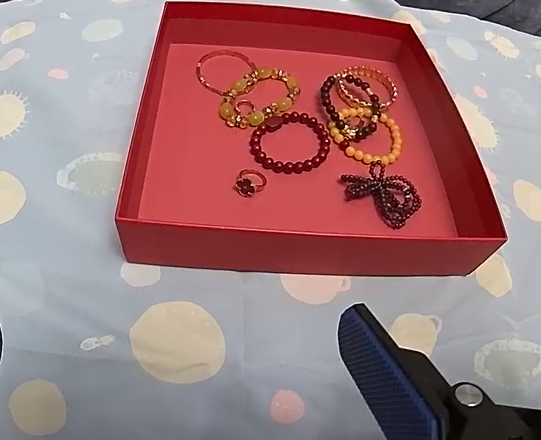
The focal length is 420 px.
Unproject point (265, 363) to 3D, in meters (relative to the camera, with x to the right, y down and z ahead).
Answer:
(0.000, 0.082, 0.228)

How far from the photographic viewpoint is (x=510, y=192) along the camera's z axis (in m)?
0.333

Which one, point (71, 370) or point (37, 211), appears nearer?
point (71, 370)

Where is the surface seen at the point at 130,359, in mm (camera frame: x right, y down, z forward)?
(-75, 80, 215)

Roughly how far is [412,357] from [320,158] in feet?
0.771

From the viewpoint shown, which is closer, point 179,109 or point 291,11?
point 179,109

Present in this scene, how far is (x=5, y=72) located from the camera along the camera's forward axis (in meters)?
0.324

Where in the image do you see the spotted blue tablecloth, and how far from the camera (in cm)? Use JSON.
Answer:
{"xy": [30, 222], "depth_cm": 24.7}

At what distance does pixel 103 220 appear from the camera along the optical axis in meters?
0.258

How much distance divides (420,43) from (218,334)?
1.012 feet

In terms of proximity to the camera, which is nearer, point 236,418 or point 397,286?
point 236,418

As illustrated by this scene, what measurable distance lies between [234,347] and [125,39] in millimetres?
315

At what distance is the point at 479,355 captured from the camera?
249mm

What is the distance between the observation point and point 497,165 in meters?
0.347

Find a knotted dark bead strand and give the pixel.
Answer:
(383, 195)

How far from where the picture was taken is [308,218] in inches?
11.23

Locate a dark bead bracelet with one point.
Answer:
[343, 95]

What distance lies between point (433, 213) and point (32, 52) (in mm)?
400

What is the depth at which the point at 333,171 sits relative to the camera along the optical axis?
312mm

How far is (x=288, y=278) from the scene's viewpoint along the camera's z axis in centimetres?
25.9
